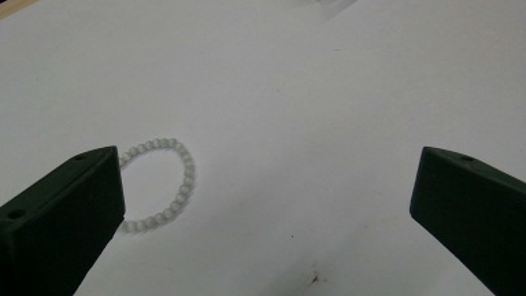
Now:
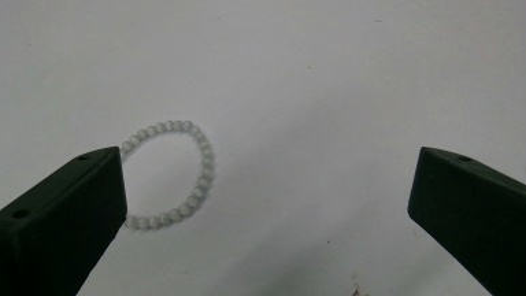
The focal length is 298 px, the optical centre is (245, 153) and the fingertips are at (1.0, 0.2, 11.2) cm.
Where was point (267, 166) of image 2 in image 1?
[241, 174]
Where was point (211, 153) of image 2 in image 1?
[193, 165]
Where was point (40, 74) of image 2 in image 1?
[44, 104]
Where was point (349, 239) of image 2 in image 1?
[313, 234]
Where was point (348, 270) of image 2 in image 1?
[309, 260]
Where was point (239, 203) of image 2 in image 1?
[216, 206]
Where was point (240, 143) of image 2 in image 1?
[218, 155]
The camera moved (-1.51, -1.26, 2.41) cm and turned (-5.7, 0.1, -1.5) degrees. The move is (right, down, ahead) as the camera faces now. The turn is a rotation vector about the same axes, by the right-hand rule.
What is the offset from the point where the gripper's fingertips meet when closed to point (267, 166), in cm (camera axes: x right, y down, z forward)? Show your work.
In image 1: (241, 174)
Lens distortion: small
Without the rotation = (241, 174) rotated by (5.7, -0.1, 1.5) degrees = (240, 144)
Parallax in x = 240 − 267 = -27 px
Pixels from centre = 240 − 245 = -5 px
Depth = (focal length × move right − pixels from centre × move ahead) / parallax = (298 × (-1.51) − (-5) × 2.41) / (-27) = (-449.98 − (-12.05)) / (-27) = -437.93 / (-27) = 16.2 cm
Right of the camera = (x − centre x) × depth / focal length = (267 − 245) × 16.2 / 298 = 1.2 cm
Down from the camera = (y − centre y) × depth / focal length = (166 − 153) × 16.2 / 298 = 0.7 cm
Offset = (right, down, depth) − fingertips = (1.2, 0.7, 16.2) − (1.0, 0.2, 11.2) = (0.2, 0.5, 5.0) cm
Between the fingers? no
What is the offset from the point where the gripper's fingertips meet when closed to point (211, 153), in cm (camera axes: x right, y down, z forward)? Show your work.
In image 1: (193, 165)
Lens distortion: small
Without the rotation = (193, 165) rotated by (5.7, -0.1, 1.5) degrees = (192, 134)
Parallax in x = 192 − 211 = -19 px
Pixels from centre = 192 − 245 = -53 px
Depth = (focal length × move right − pixels from centre × move ahead) / parallax = (298 × (-1.51) − (-53) × 2.41) / (-19) = (-449.98 − (-127.73)) / (-19) = -322.25 / (-19) = 17.0 cm
Right of the camera = (x − centre x) × depth / focal length = (211 − 245) × 17.0 / 298 = -1.9 cm
Down from the camera = (y − centre y) × depth / focal length = (153 − 153) × 17.0 / 298 = 0.0 cm
Offset = (right, down, depth) − fingertips = (-1.9, 0.0, 17.0) − (1.0, 0.2, 11.2) = (-2.9, -0.2, 5.8) cm
Between the fingers? no
